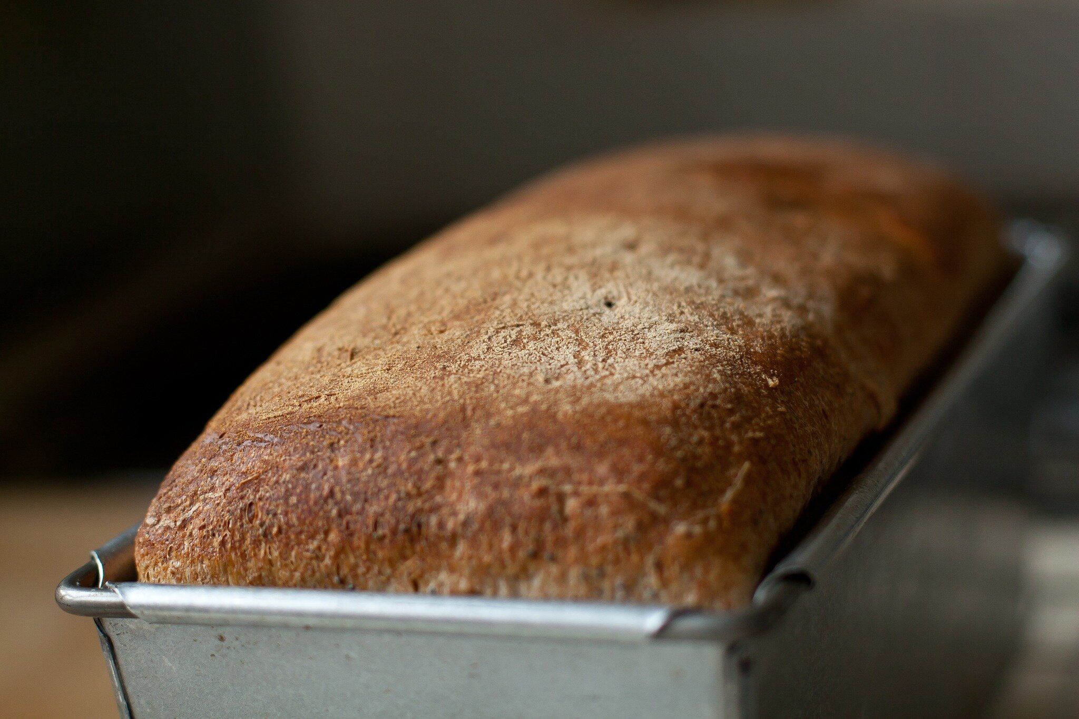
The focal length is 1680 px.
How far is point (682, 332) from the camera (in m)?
0.317
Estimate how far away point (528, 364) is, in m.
0.308
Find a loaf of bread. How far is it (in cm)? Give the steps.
Pixel: (589, 382)
Opposite edges: (136, 557), (997, 226)
Span in the image = sqrt((997 - 136)^2 + (557 - 226)^2) = 922 px
Actual span ≈ 17.0 cm
Depth = focal length * actual span / span in the image = 1680 * 17.0 / 922 = 31.0 cm
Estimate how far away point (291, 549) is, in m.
0.293
